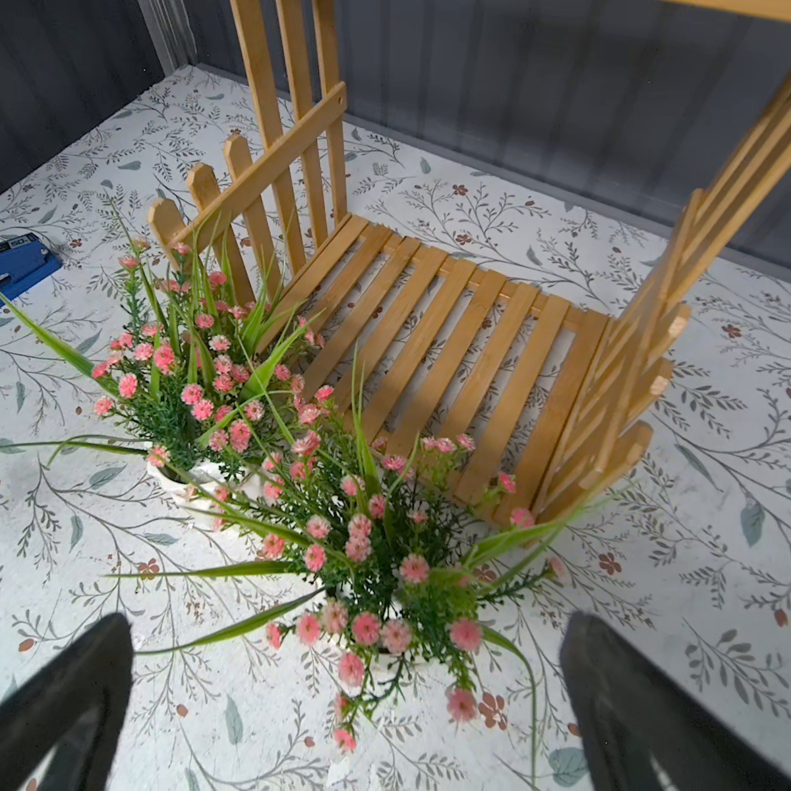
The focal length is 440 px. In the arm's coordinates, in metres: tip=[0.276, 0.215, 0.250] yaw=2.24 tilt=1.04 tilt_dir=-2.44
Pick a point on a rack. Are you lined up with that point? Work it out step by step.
Rack: at (439, 329)
Spot straight below the gripper: (370, 668)
Error right in the picture ≈ 0.062 m
Error up in the picture ≈ 0.261 m
Picture right, in the arm's axes = (cos(yaw), sin(yaw)) = (cos(2.24), sin(2.24)) = (-0.620, 0.784)
Picture up, in the arm's axes = (-sin(yaw), cos(yaw)) = (-0.784, -0.620)
Move = error right · picture right + error up · picture up = 0.062 · (-0.620, 0.784) + 0.261 · (-0.784, -0.620) = (-0.243, -0.113) m
Goal = tip + move = (0.276, 0.215) + (-0.243, -0.113) = (0.033, 0.102) m
Distance to move = √((-0.243)² + (-0.113)²) = 0.268 m
Lined up (within 0.02 m)? 0.268 ≥ 0.02, so no
